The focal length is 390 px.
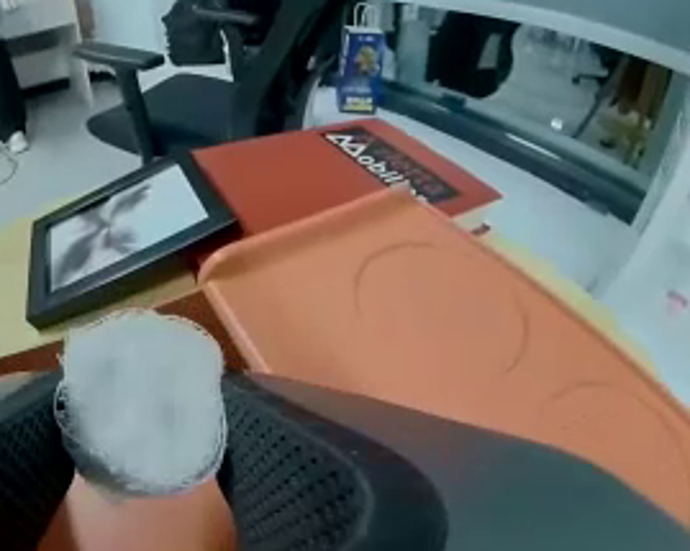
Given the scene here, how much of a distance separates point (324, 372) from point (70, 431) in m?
0.097

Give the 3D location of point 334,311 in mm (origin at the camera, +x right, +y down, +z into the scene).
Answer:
(-4, 16, 180)

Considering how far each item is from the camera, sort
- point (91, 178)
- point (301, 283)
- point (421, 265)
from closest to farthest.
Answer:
1. point (301, 283)
2. point (421, 265)
3. point (91, 178)

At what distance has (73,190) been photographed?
1323 mm

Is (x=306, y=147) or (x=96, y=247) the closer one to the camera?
(x=96, y=247)

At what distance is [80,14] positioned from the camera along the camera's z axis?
188.6cm

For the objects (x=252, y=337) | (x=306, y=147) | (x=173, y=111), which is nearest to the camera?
(x=252, y=337)

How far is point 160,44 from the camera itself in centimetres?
164.7

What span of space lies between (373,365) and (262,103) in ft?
2.472

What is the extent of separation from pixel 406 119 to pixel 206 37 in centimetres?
96.3

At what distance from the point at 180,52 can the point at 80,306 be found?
1780 millimetres

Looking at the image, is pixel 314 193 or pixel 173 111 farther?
pixel 173 111

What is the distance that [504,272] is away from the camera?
21.2 centimetres

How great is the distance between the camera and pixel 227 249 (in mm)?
179

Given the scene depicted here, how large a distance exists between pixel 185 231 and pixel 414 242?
133 millimetres

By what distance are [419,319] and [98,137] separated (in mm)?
1043

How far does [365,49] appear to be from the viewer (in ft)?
3.880

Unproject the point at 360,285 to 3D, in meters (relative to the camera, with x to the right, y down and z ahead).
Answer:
(0.007, 0.005, 0.192)

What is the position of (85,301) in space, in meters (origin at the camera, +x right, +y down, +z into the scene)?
(-0.156, 0.023, 0.208)

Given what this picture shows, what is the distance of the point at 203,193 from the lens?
0.819ft

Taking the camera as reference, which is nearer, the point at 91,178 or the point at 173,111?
the point at 173,111

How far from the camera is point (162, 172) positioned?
27.3 centimetres

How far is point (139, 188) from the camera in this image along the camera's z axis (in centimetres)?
26.4
